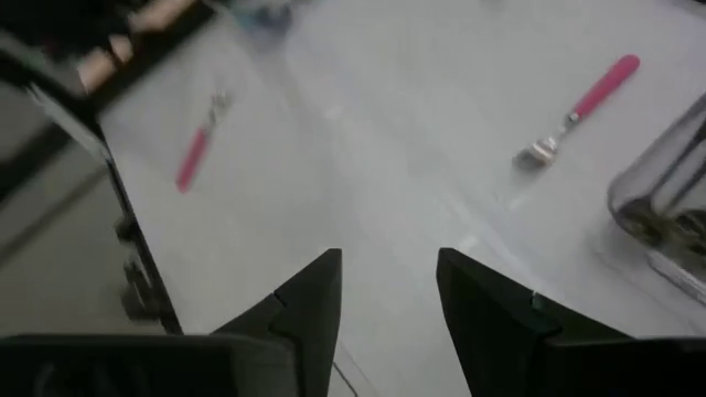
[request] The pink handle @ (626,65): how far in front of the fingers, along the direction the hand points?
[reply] 32.1 centimetres.
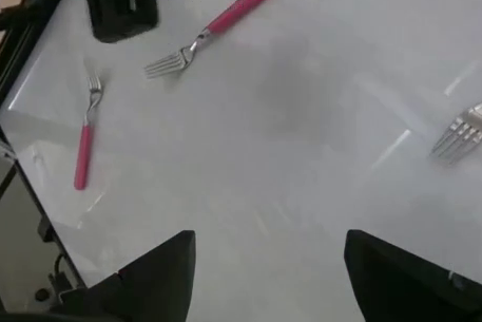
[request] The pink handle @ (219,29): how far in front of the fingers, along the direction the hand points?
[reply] 35.4 centimetres.
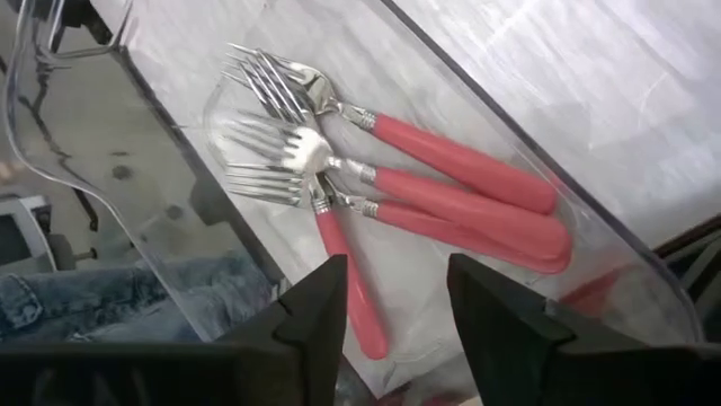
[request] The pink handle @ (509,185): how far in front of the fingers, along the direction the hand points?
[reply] 7.6 centimetres.
